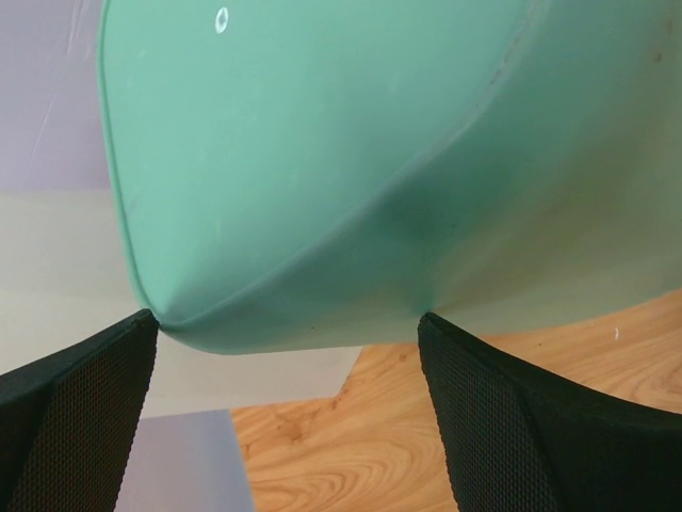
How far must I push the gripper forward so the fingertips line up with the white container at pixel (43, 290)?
About 0.067 m.

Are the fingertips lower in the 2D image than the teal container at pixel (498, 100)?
Yes.

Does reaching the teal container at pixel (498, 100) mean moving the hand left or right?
Right.

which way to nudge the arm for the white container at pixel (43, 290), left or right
Left.

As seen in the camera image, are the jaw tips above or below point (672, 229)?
Below.

